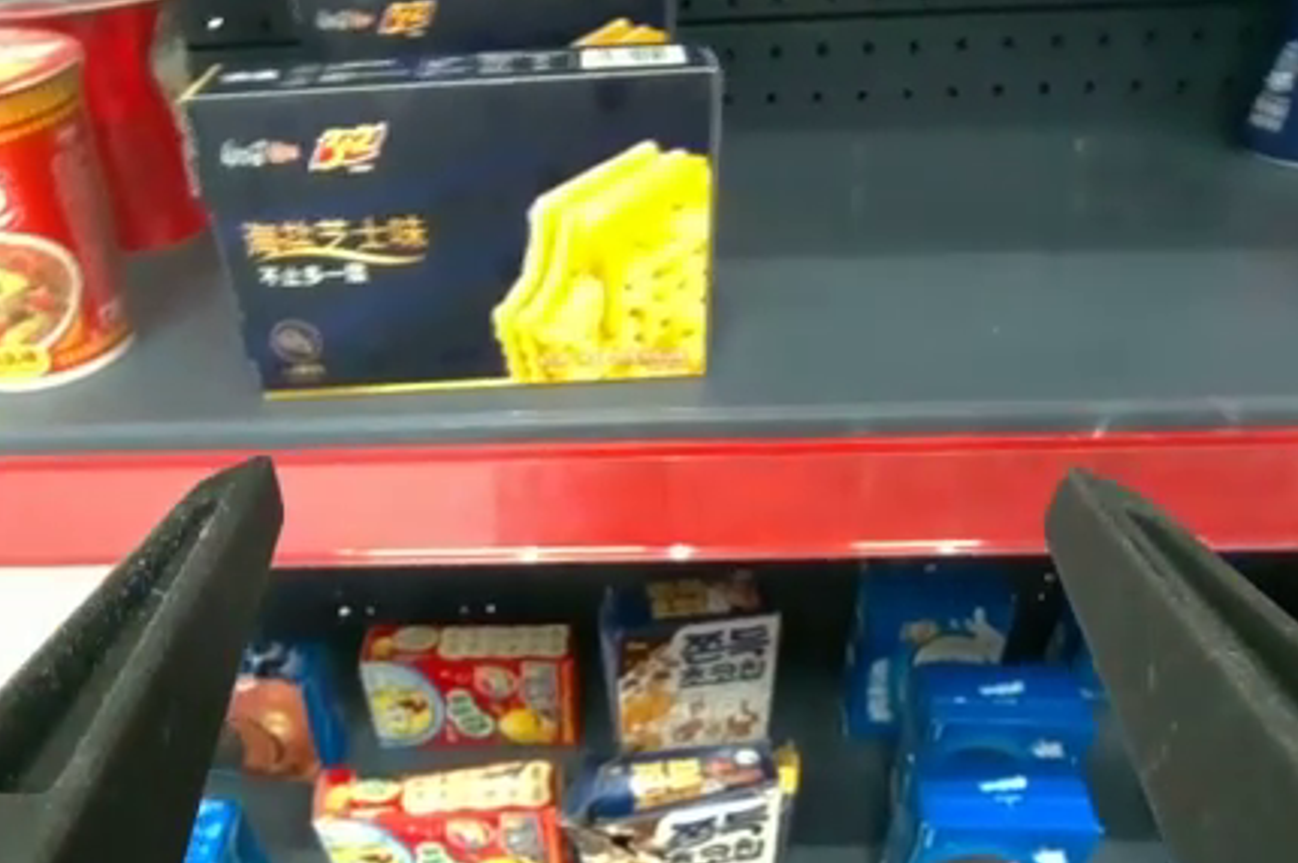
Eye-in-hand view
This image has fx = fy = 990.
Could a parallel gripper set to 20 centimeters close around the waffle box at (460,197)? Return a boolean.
True
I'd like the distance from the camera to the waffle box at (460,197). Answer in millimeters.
306 millimeters
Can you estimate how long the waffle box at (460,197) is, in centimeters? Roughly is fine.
16 centimeters
